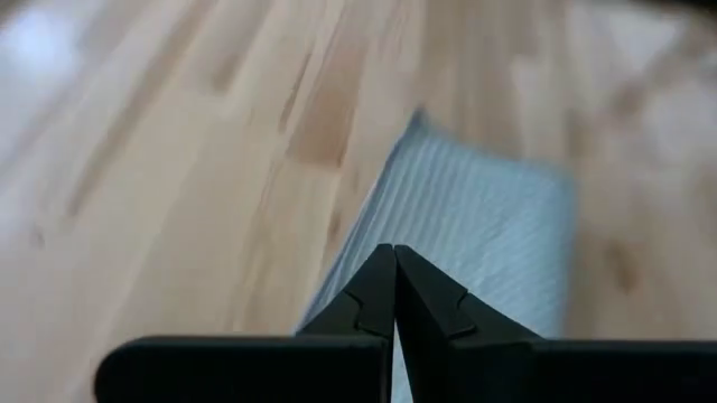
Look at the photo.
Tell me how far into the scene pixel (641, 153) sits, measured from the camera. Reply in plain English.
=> In this image, the depth of pixel (641, 153) is roughly 0.287 metres.
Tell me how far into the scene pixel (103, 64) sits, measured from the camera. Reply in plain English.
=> In this image, the depth of pixel (103, 64) is roughly 0.226 metres.
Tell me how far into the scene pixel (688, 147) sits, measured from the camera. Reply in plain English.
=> In this image, the depth of pixel (688, 147) is roughly 0.304 metres.
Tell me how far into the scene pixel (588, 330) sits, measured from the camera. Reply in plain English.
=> In this image, the depth of pixel (588, 330) is roughly 0.193 metres.
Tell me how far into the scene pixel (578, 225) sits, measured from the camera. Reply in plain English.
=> In this image, the depth of pixel (578, 225) is roughly 0.228 metres.
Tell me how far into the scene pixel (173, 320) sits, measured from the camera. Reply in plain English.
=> In this image, the depth of pixel (173, 320) is roughly 0.161 metres.
